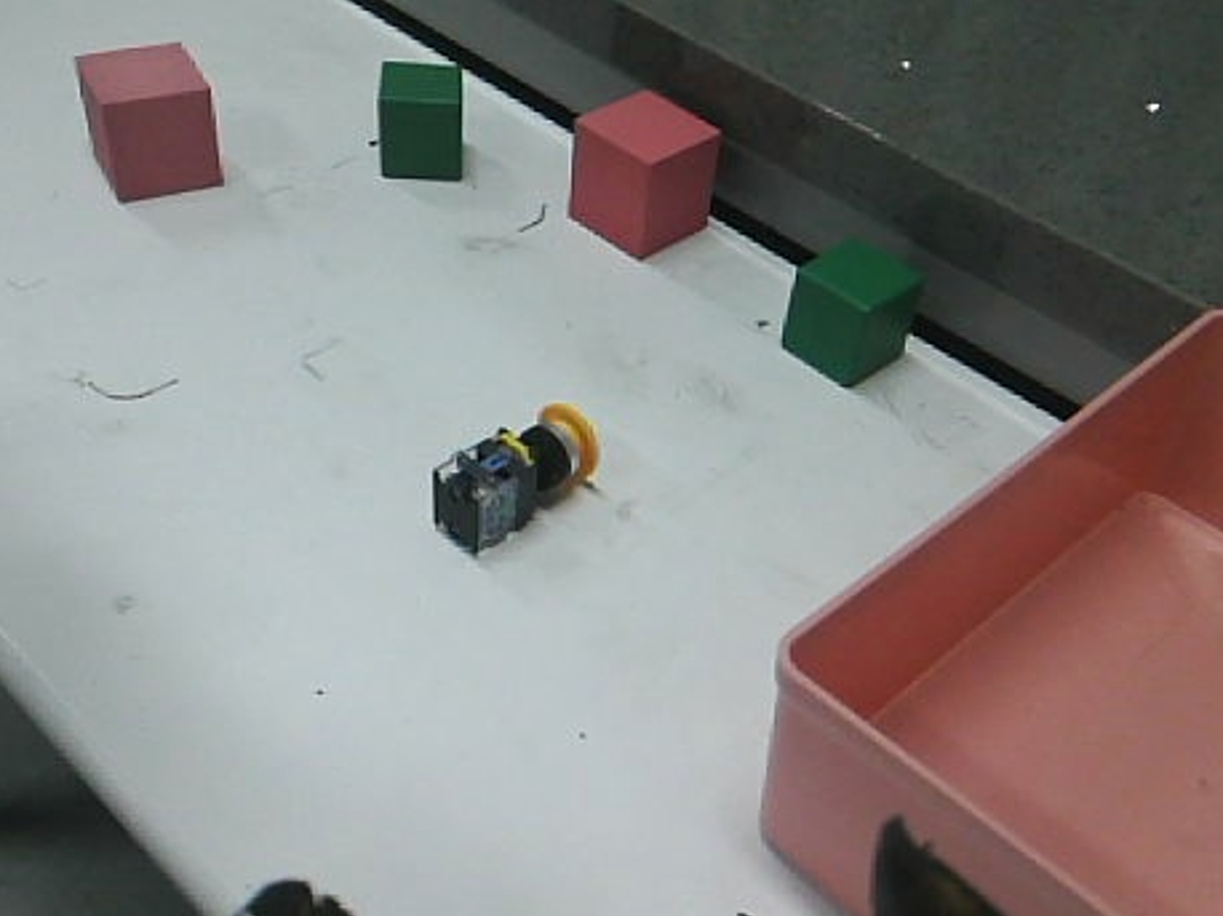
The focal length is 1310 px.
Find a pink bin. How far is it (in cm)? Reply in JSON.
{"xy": [1141, 684], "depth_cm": 56.0}
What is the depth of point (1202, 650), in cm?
57.7
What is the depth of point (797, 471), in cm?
64.3
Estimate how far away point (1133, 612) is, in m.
0.588
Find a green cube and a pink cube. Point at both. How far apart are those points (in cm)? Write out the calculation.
Green cube: pixel (858, 292), depth ~ 66.1 cm
Pink cube: pixel (644, 164), depth ~ 71.0 cm
Difference across the image ~ 13.2 cm
Depth difference = 71.0 - 66.1 = 4.9 cm
Straight-line distance = sqrt(difference across the image**2 + depth difference**2) = sqrt(13.2**2 + 4.9**2) = 14.1 cm
